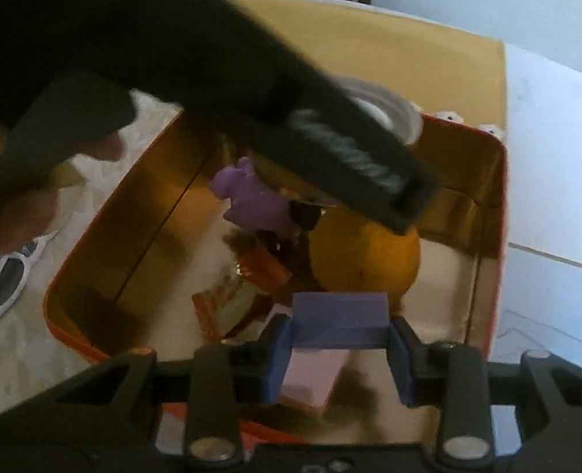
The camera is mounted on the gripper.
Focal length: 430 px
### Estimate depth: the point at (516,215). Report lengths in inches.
Around 10.3 inches

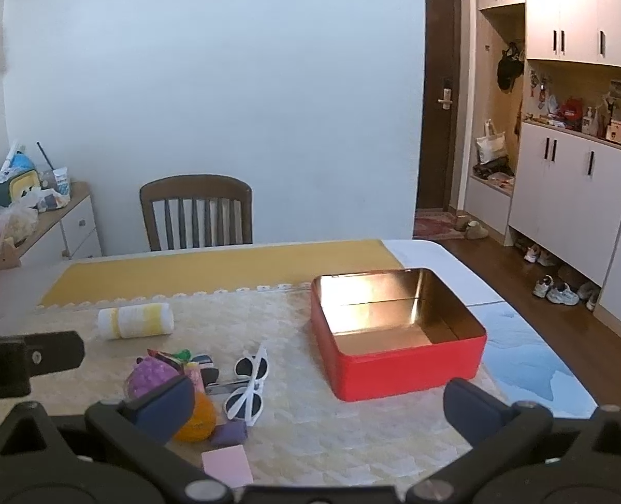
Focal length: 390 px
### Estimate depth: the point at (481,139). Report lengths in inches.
Around 115.0 inches

